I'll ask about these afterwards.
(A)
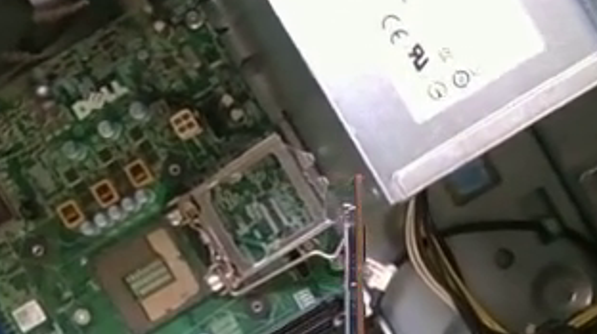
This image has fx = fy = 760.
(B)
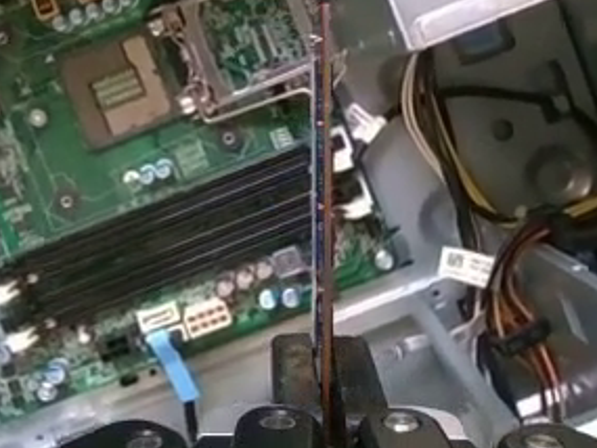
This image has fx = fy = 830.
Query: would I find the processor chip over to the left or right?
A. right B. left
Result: B
